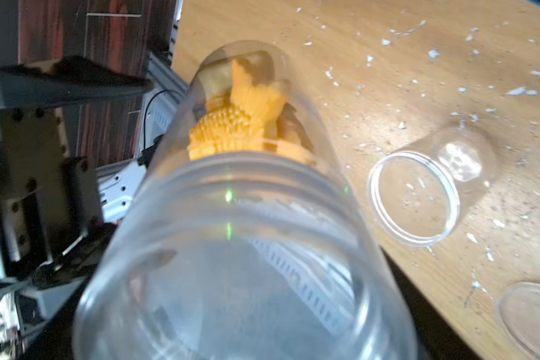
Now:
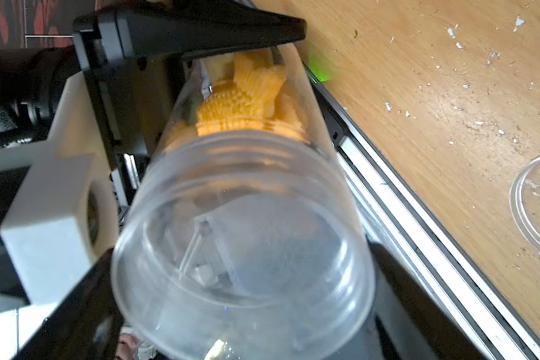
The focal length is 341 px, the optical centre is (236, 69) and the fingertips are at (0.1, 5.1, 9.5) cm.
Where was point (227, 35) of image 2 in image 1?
[98, 90]
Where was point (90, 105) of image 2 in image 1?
out of view
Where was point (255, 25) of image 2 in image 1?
[125, 82]
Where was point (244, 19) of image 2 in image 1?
[114, 78]
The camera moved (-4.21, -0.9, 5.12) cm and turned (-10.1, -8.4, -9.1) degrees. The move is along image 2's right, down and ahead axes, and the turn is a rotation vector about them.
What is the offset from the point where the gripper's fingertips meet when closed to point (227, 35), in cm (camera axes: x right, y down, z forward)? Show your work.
Same point in image 1: (98, 90)
Lens distortion: small
Corrected for the turn = (98, 90) rotated by (10.1, 8.4, 9.1) degrees = (155, 13)
Shift in x = 155 − 227 = -72 px
Pixels from centre = 155 − 236 = -81 px
Depth = (focal length × move right − pixels from centre × move ahead) ÷ shift = (341 × (-4.21) − (-81) × 5.12) ÷ (-72) = (-1435.61 − (-414.72)) ÷ (-72) = -1020.89 ÷ (-72) = 14.2 cm
Right of the camera = (x − centre x) × depth ÷ focal length = (227 − 236) × 14.2 ÷ 341 = -0.4 cm
Down from the camera = (y − centre y) × depth ÷ focal length = (35 − 69) × 14.2 ÷ 341 = -1.4 cm
Offset = (right, down, depth) − fingertips = (-0.4, -1.4, 14.2) − (0.1, 5.1, 9.5) = (-0.5, -6.5, 4.7) cm
Between the fingers? no
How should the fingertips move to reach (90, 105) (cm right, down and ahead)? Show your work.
Same point in image 1: out of view, so can't triangulate
Depth by eye ≈ 15.7 cm
Right of the camera ≈ -6.8 cm
Down from the camera ≈ 1.5 cm
Offset = (right, down, depth) − fingertips = (-6.8, 1.5, 15.7) − (0.1, 5.1, 9.5) = (-6.9, -3.6, 6.2) cm
Between the fingers? no
